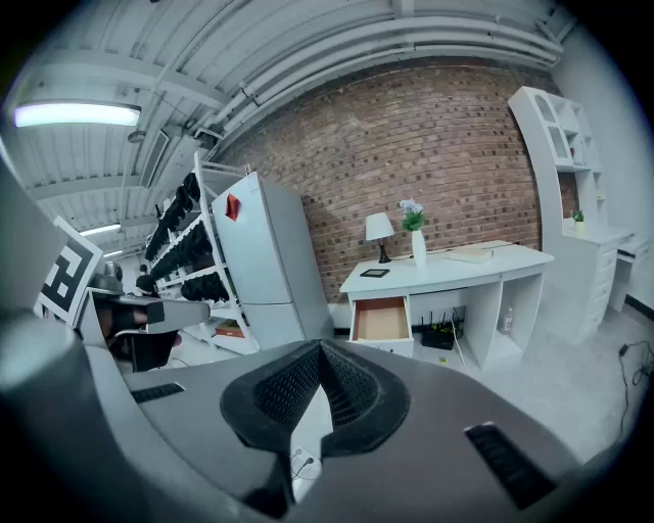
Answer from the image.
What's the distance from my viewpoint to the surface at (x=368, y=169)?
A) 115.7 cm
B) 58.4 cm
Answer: A)
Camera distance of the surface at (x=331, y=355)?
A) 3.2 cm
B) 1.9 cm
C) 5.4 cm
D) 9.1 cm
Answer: D)
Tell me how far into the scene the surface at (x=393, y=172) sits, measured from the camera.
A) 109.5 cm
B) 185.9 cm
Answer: A)
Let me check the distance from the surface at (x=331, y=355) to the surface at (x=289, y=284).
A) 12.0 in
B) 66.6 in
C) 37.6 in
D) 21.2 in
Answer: C)
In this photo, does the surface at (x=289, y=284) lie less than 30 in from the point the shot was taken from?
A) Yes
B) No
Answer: B)
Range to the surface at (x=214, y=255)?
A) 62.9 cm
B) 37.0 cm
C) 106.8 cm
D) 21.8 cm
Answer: C)
